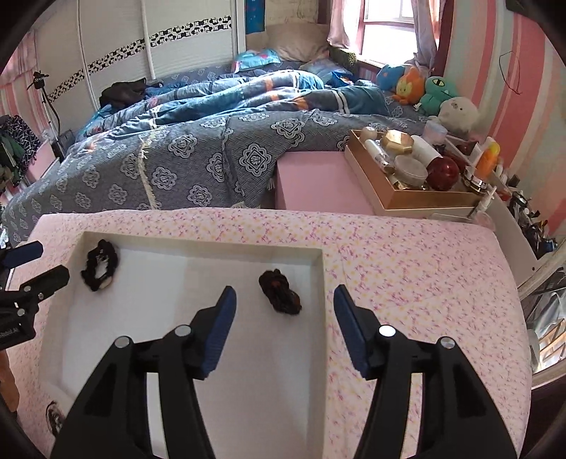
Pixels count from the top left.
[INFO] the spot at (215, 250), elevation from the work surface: 0.018 meters
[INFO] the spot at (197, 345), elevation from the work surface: 0.125 meters
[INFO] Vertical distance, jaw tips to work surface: 0.081 meters
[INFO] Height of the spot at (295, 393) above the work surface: 0.000 meters
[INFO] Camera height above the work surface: 0.206 meters
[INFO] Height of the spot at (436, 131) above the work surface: 0.042 meters
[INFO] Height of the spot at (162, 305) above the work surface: 0.000 meters
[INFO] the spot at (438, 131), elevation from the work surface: 0.045 meters
